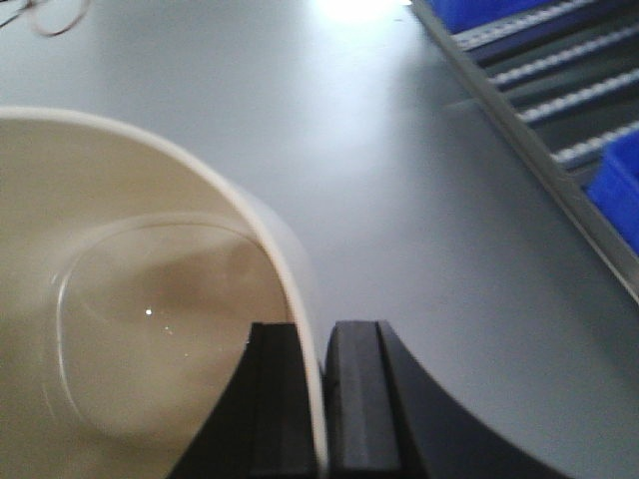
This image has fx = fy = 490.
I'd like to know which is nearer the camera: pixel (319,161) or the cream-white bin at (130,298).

the cream-white bin at (130,298)

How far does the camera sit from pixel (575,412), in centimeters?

about 100.4 cm

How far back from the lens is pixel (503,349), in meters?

about 1.088 m

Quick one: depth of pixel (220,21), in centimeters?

about 164.1 cm

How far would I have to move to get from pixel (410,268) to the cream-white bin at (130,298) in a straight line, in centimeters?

about 107.1 cm

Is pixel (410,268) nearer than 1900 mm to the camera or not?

yes

